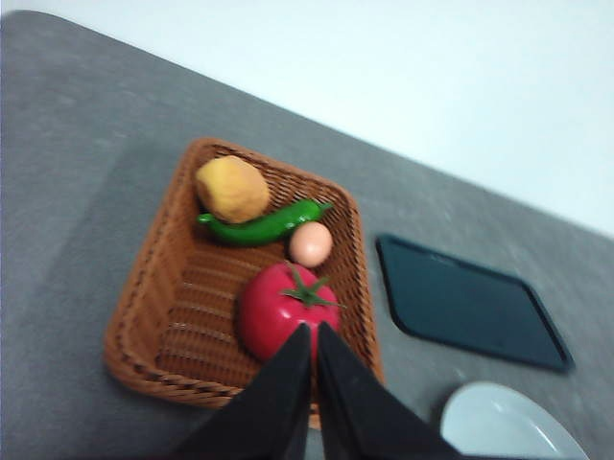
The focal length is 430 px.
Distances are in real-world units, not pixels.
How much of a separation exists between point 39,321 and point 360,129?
0.62m

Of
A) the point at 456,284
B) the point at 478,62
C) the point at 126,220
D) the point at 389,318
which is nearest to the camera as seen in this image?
the point at 126,220

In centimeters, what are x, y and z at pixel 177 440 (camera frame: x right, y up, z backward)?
(-9.3, -14.3, -29.8)

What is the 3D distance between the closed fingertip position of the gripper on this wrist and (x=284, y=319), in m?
0.20

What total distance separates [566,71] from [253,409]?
2.876ft

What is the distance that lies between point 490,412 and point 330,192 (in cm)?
28.5

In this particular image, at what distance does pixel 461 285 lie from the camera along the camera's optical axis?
59.5cm

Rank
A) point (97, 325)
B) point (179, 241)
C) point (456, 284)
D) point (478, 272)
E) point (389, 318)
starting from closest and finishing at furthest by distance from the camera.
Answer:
1. point (97, 325)
2. point (179, 241)
3. point (389, 318)
4. point (456, 284)
5. point (478, 272)

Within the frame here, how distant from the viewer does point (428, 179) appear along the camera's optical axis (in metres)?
0.81

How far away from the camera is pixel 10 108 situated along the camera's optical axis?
462 mm

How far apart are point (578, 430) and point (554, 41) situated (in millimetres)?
600

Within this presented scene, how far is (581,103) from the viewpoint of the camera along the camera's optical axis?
80.9cm

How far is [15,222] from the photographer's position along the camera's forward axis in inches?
14.35

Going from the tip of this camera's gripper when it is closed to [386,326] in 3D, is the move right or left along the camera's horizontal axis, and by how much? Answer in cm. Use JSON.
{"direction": "right", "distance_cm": 7.7}

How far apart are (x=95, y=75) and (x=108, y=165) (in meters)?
0.19

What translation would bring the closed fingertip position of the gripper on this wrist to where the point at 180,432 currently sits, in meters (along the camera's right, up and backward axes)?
(-0.093, -0.110, -0.179)

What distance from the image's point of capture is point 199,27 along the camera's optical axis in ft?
2.21

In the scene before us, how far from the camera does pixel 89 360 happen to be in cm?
31.0

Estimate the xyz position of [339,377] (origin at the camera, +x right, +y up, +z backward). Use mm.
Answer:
(5, -30, -90)

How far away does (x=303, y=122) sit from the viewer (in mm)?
760

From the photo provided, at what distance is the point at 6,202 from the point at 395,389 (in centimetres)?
38.5

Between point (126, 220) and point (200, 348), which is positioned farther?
point (126, 220)

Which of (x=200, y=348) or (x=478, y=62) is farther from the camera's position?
(x=478, y=62)

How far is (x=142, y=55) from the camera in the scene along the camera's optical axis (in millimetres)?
677

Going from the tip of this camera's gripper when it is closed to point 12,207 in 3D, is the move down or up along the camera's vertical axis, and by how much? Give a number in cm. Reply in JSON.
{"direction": "up", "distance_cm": 4.9}

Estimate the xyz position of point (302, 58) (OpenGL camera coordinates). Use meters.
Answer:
(-0.019, 0.282, -0.716)

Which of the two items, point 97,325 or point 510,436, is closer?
point 97,325
